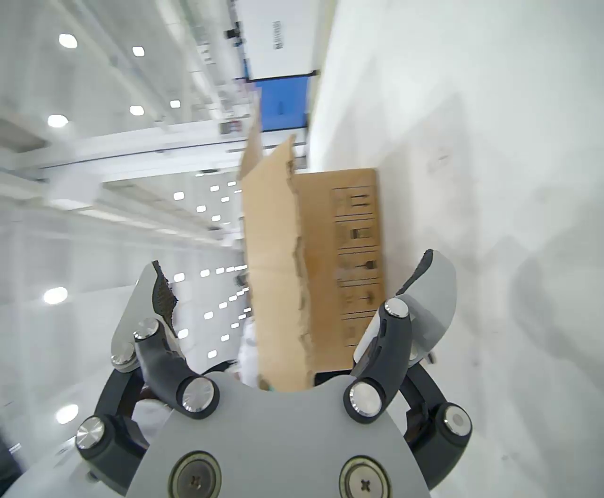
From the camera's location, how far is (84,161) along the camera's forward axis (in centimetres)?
331.1

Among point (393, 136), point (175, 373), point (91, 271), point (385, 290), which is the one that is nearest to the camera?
point (175, 373)

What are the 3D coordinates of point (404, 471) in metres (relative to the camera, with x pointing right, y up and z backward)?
(0.025, -0.050, -0.045)

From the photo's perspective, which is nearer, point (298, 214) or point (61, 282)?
point (298, 214)

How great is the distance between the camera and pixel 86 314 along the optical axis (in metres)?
3.110

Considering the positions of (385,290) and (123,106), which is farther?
(123,106)

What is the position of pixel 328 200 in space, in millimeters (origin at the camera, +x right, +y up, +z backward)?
(43, 48, -263)

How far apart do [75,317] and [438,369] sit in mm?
4239

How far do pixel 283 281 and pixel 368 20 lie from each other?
0.977 feet

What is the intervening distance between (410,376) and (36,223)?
442.9cm

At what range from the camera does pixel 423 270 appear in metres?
0.086

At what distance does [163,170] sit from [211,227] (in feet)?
8.040

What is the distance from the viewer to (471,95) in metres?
0.119

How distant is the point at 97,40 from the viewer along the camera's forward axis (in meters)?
2.904

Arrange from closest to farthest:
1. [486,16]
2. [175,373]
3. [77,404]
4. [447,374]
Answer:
[175,373], [486,16], [447,374], [77,404]

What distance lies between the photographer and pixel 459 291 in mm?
147

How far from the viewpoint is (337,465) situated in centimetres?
4.6

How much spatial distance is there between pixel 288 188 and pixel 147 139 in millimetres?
4227

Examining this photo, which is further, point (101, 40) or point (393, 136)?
point (101, 40)

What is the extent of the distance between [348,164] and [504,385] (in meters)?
0.338

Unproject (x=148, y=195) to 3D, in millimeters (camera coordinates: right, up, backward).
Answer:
(-2715, 892, -4313)

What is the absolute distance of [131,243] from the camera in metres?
4.096

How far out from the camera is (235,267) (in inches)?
255.24
